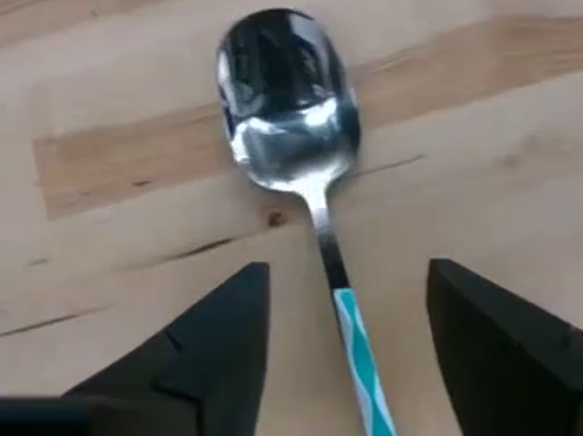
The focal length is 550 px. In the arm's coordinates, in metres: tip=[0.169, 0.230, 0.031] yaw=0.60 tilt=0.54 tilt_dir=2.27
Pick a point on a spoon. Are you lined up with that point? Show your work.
Spoon: at (288, 101)
Going straight down, the gripper lands at: (352, 290)
Gap right in the picture ≈ -0.017 m
Gap up in the picture ≈ 0.050 m
Picture right, in the arm's axes = (cos(yaw), sin(yaw)) = (cos(0.60), sin(0.60)) = (0.825, 0.565)
Picture up, in the arm's axes = (-sin(yaw), cos(yaw)) = (-0.565, 0.825)
Move = gap right × picture right + gap up × picture up = -0.017 × (0.825, 0.565) + 0.050 × (-0.565, 0.825) = (-0.042, 0.032) m
Target = tip + move = (0.169, 0.230) + (-0.042, 0.032) = (0.127, 0.262) m
Length of the move = √((-0.042)² + 0.032²) = 0.053 m
Lined up (within 0.02 m)? 0.053 ≥ 0.02, so no
